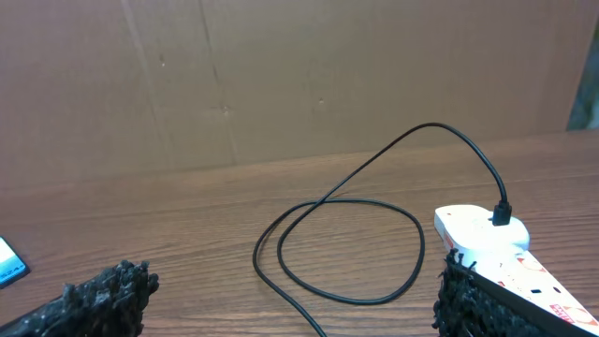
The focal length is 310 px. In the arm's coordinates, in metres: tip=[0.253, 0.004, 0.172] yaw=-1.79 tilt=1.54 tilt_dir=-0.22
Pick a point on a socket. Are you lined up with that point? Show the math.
Socket: at (486, 239)
Going straight down, the gripper lands: below the picture
Offset right in the picture ~ 0.157 m
Offset up in the picture ~ 0.150 m
Picture right, in the arm's axes = (cos(yaw), sin(yaw)) = (cos(-1.79), sin(-1.79)) = (-0.217, -0.976)
Picture up, in the arm's axes = (-sin(yaw), cos(yaw)) = (0.976, -0.217)
Move = offset right * picture right + offset up * picture up = 0.157 * (-0.217, -0.976) + 0.150 * (0.976, -0.217) = (0.112, -0.186) m
New position = tip + move = (0.253, 0.004) + (0.112, -0.186) = (0.365, -0.182) m
Length of the move = sqrt(0.112**2 + (-0.186)**2) = 0.217 m
Lined up (within 0.02 m)? 0.217 >= 0.02, so no
